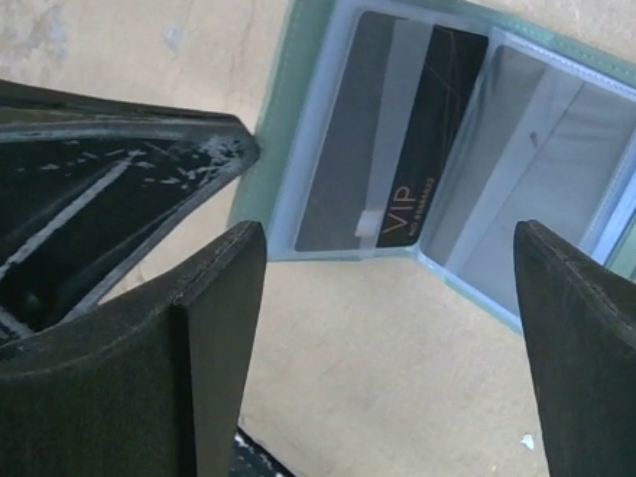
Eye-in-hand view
1. The black card at [457, 46]: nearer than 0.05 meters to the end effector's fingertips?
[A] Yes
[B] No
[B]
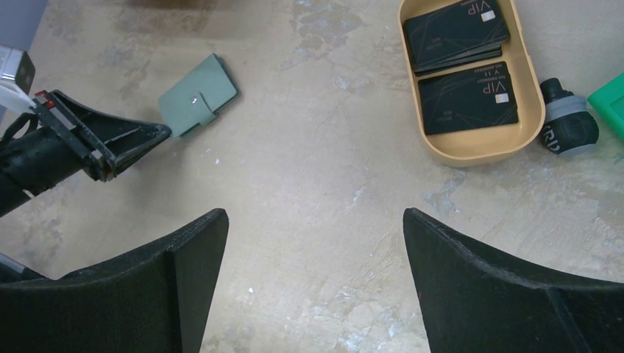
2. The tan tray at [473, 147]: nearer than 0.11 meters to the end effector's fingertips?
[A] Yes
[B] No
[B]
